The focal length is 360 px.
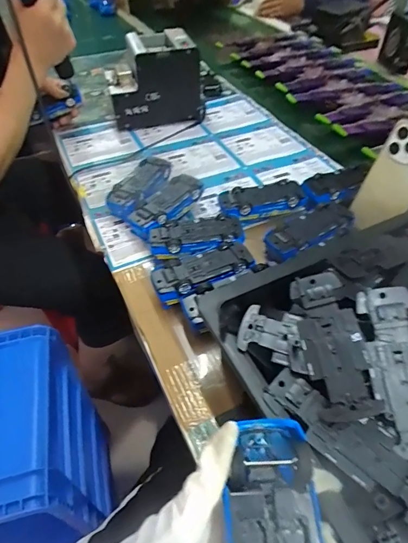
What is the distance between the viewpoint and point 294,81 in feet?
2.972

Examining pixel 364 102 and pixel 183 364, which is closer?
pixel 183 364

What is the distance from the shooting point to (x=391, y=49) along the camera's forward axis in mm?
997

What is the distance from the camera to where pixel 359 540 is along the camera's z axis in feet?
0.783

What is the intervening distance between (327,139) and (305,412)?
2.439ft

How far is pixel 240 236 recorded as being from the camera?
497mm

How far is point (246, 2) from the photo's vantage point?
1588 mm

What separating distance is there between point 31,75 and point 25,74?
0.025 meters

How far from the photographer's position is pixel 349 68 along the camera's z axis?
0.975m

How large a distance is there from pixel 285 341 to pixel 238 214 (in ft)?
0.885

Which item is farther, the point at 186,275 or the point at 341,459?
the point at 186,275

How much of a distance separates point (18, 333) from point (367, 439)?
1.838 ft

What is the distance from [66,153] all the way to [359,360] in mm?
646

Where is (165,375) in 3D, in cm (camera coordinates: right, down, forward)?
(-4.3, 11.6, 40.5)

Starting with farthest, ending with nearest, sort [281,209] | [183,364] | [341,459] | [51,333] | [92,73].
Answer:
[92,73] → [51,333] → [281,209] → [183,364] → [341,459]

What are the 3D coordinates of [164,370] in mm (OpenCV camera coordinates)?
(-45, 111, 408)

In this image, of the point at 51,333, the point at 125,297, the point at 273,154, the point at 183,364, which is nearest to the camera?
the point at 183,364

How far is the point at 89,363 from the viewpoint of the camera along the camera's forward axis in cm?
105.7

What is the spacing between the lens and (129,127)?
0.775m

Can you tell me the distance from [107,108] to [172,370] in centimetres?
68.5

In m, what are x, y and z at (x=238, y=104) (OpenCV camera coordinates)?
(0.083, -0.396, 0.862)

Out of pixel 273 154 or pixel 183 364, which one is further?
pixel 273 154

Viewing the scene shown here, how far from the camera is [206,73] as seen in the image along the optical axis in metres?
1.002
